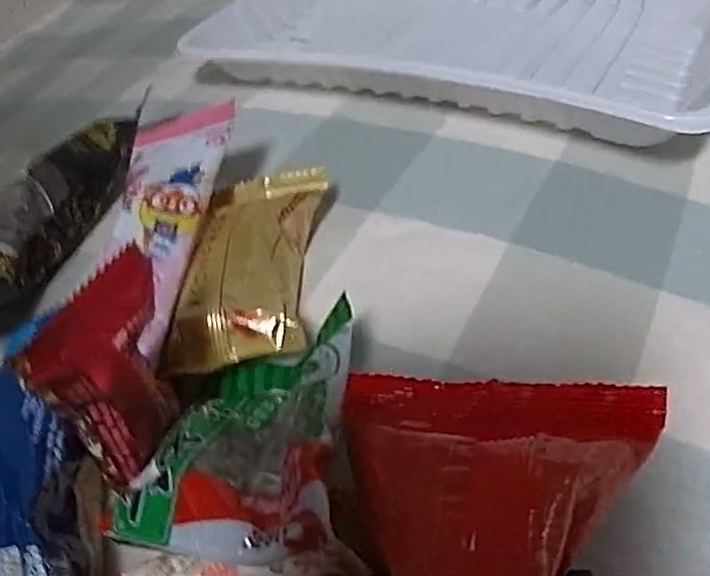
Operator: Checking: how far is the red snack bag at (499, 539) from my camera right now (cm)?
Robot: Roughly 9.5 cm from the viewpoint.
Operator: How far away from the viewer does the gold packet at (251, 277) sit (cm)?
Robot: Depth: 18.9 cm.
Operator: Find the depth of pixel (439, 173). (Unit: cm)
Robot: About 23.7 cm from the camera.
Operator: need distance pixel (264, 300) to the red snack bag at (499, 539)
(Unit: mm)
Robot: I get 109 mm.
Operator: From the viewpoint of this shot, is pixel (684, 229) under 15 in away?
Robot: Yes.
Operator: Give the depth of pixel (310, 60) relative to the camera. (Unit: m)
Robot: Pixel (310, 60) sits about 0.265 m away.
